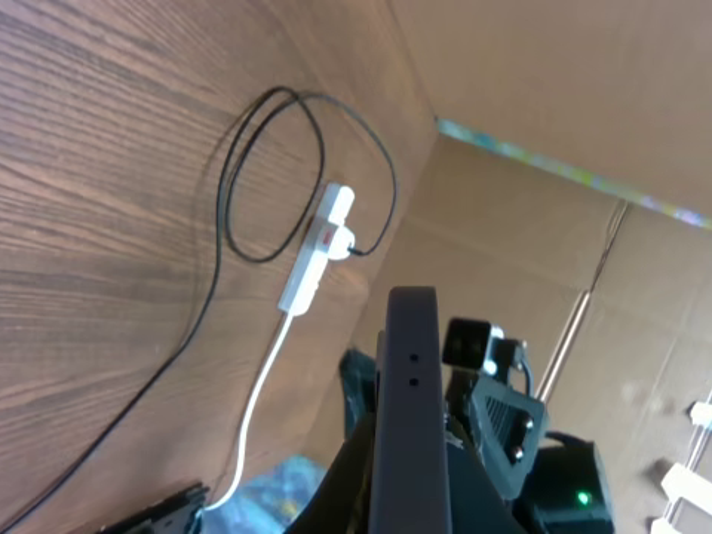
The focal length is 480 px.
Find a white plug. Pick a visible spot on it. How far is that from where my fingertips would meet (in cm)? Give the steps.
Where the fingertips would meet: at (411, 438), depth ≈ 9.5 cm
White plug: at (328, 244), depth ≈ 68.9 cm
Forward = object depth − fingertip depth = 68.9 − 9.5 = 59.4 cm
Right of the fingertips ≈ -12.5 cm
Down from the fingertips ≈ -6.7 cm
Distance = √(forward² + right² + down²) = √(59.4² + (-12.5)² + (-6.7)²) = 61.1 cm
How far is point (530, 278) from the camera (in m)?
1.04
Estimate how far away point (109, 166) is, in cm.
37.1
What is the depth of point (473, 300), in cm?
105.9
